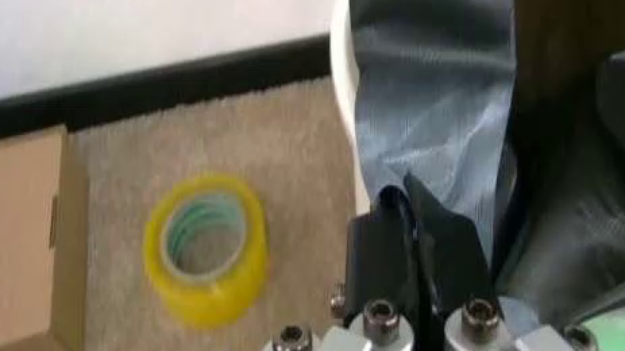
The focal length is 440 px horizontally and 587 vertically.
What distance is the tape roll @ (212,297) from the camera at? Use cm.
42.5 centimeters
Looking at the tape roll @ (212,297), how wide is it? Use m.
0.121 meters
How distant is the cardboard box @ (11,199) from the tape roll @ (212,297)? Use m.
0.219 meters
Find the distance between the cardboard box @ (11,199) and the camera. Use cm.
43.6 centimeters
